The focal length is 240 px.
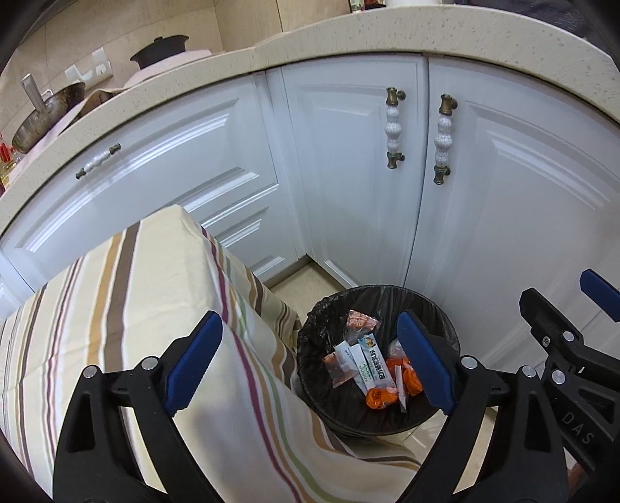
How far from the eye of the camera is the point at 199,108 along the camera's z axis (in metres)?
0.408

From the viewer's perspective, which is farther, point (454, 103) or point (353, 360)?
point (353, 360)

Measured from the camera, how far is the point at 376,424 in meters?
0.285

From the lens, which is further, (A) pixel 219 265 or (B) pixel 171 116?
(B) pixel 171 116

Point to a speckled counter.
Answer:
(426,30)

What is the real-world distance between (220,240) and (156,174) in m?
0.262

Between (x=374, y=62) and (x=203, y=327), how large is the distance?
14.10 inches

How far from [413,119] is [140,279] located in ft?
1.259

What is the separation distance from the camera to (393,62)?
0.227 meters

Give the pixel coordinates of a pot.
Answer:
(161, 48)

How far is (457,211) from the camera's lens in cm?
29.1

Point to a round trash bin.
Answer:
(387, 423)

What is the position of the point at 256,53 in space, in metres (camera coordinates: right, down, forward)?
(-0.121, -0.435, 0.387)

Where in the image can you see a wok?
(46,120)

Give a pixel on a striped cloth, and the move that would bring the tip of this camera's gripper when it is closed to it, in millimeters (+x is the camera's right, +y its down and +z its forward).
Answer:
(135,290), offset (-182, 7, 66)

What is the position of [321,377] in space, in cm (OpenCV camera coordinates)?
(1.7, 21.7, 36.5)

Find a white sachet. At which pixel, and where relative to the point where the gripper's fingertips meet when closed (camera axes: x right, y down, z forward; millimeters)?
(374, 366), offset (111, 171, 248)

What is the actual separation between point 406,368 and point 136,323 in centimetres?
40.7

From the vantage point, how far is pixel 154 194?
44.5cm

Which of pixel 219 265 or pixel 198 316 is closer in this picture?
pixel 198 316

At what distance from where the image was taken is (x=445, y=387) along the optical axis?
62mm

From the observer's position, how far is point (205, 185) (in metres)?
0.525

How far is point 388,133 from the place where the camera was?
0.276 metres
